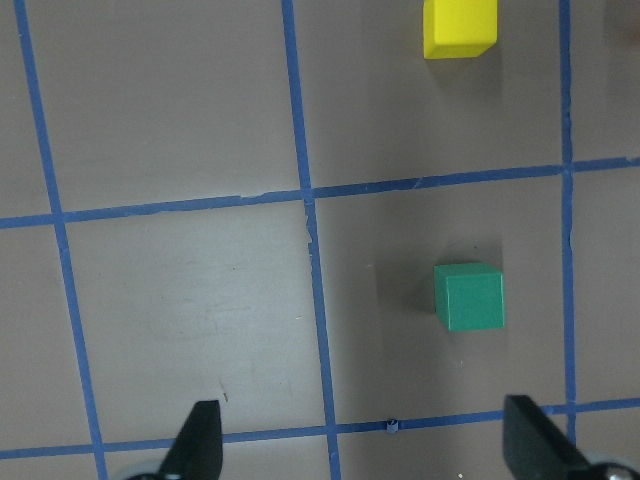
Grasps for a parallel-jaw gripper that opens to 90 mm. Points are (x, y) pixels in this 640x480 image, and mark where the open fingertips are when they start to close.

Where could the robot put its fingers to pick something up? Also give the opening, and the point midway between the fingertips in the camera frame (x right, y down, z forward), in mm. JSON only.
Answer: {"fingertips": [[418, 294], [510, 293]], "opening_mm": 84, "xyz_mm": [131, 48, 426]}

